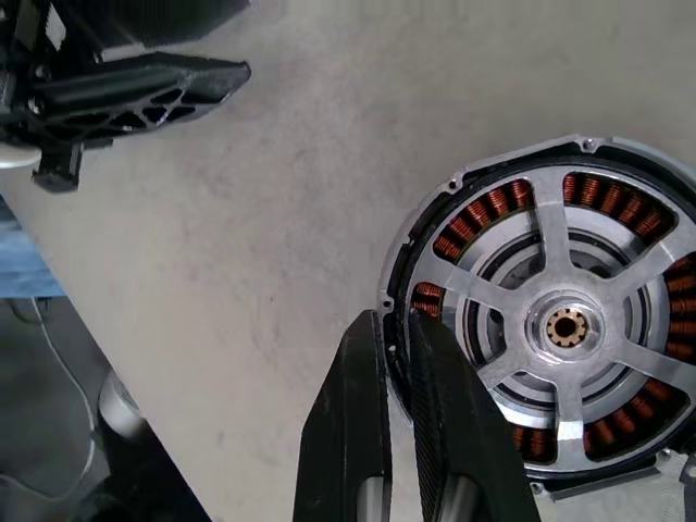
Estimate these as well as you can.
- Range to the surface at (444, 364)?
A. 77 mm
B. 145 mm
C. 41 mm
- A.
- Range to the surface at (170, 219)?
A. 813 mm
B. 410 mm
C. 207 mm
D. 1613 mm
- C.
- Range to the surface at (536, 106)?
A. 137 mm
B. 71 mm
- A.
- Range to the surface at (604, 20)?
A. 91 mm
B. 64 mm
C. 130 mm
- C.
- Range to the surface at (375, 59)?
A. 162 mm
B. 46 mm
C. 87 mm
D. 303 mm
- A.
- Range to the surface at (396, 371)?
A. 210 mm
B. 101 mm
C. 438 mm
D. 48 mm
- B.
